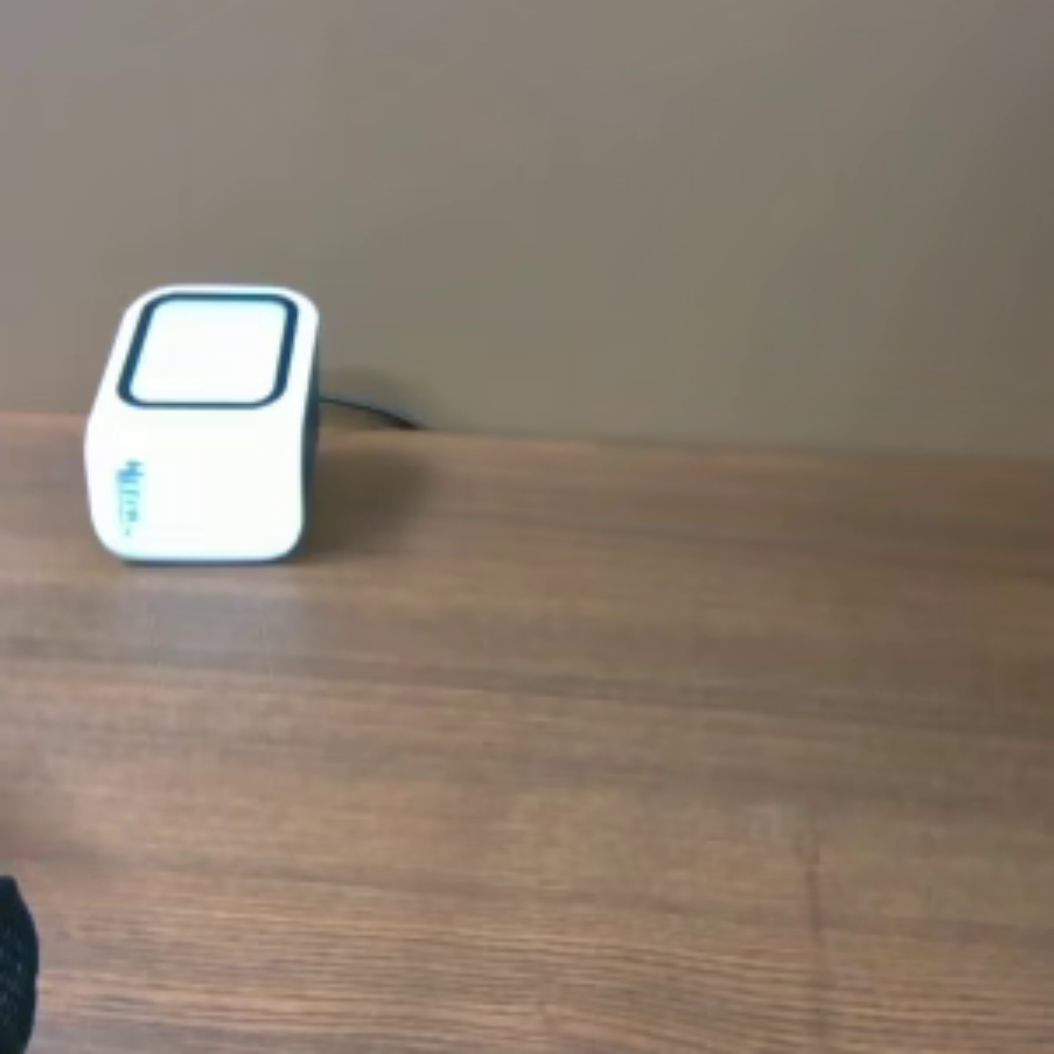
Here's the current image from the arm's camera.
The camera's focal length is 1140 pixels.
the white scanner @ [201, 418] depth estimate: 47.8 centimeters
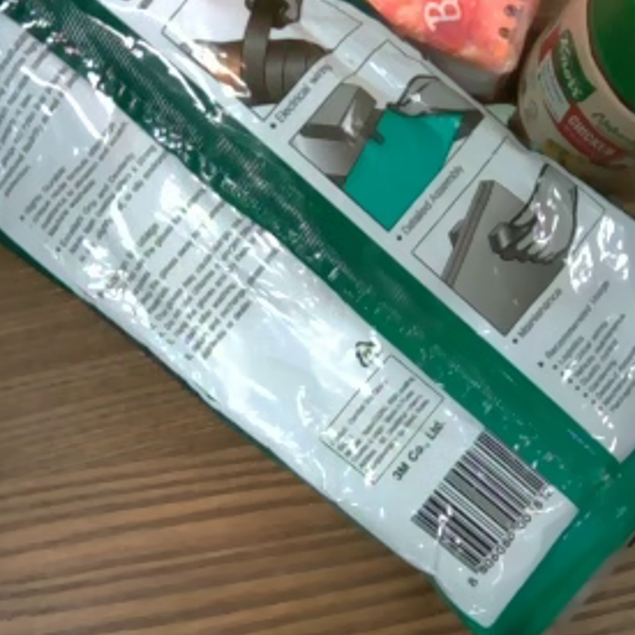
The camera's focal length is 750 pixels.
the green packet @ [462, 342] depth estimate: 22.5 centimeters
